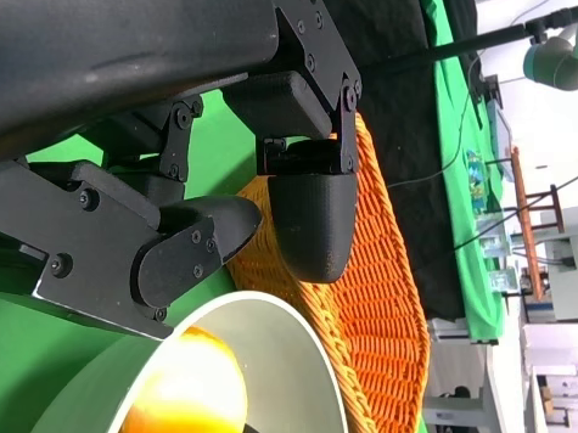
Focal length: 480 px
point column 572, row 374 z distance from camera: 717.8 centimeters
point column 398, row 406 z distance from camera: 47.7 centimeters
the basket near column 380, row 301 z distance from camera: 51.6 centimeters
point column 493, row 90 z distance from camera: 163.1 centimeters
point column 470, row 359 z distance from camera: 195.7 centimeters
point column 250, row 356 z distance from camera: 31.7 centimeters
